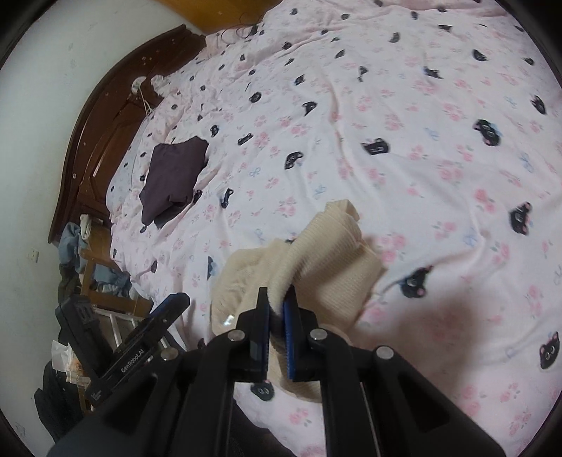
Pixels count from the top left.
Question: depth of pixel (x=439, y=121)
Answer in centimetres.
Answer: 16.0 centimeters

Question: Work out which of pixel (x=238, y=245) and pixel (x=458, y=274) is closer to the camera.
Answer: pixel (x=458, y=274)

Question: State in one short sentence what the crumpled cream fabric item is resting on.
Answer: It is resting on white bedding with a floral pattern.

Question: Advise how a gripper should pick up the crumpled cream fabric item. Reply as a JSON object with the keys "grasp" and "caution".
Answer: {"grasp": "pinch a raised fold of the fabric and lift slowly", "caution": "avoid catching the patterned bedding underneath"}

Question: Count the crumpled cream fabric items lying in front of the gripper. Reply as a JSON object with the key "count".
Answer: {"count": 1}

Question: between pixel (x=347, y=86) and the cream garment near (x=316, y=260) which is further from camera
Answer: pixel (x=347, y=86)

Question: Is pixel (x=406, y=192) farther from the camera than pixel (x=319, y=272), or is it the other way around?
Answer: pixel (x=406, y=192)

